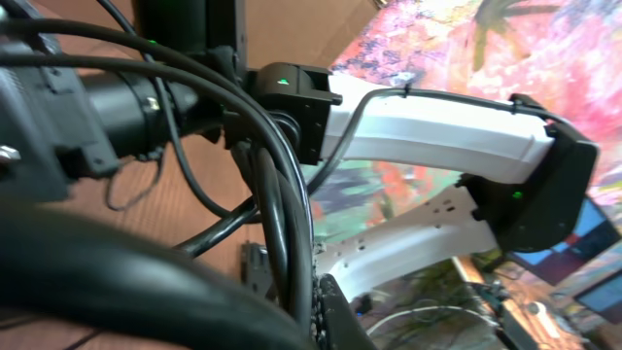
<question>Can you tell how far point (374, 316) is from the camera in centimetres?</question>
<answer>165.4</answer>
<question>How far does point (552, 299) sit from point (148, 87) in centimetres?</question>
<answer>212.0</answer>
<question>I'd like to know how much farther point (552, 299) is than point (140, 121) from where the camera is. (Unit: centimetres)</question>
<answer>145.0</answer>
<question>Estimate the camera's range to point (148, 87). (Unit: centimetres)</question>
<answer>20.5</answer>
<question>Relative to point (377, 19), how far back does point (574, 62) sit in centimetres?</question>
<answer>13.6</answer>
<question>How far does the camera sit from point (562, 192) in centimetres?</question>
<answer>26.0</answer>
